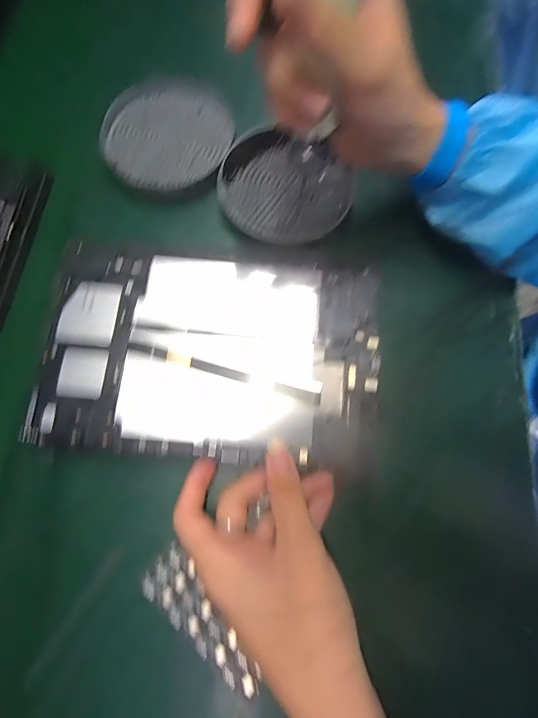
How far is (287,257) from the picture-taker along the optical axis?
29.8 cm

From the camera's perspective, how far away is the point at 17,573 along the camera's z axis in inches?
15.00

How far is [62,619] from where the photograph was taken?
1.197 ft

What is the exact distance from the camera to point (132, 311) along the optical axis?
0.910 feet

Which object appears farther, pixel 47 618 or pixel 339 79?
pixel 47 618

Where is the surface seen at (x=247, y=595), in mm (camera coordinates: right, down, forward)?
(-11, 123, 192)

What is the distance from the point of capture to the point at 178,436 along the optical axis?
0.254 m

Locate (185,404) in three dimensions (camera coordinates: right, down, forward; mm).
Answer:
(-57, 31, 255)

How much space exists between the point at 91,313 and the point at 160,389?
82 millimetres

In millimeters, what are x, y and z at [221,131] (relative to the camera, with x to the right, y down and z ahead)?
(-45, -214, 347)

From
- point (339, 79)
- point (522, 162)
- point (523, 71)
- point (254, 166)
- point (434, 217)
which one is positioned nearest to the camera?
point (339, 79)

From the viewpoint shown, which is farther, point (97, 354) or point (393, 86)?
point (97, 354)

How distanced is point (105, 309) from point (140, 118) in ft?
0.614

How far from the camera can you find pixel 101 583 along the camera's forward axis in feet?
1.336

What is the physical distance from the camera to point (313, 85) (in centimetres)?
20.4

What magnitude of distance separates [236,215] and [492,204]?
190mm

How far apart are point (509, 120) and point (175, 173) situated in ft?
0.833

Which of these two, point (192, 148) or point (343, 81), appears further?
point (192, 148)

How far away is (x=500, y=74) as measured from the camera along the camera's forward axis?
0.595m

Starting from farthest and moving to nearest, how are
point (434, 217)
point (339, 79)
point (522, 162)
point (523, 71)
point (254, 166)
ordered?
point (523, 71)
point (254, 166)
point (434, 217)
point (522, 162)
point (339, 79)

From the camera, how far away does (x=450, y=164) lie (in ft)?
0.820

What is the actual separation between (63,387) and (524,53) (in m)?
0.782

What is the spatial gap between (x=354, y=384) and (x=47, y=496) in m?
0.412
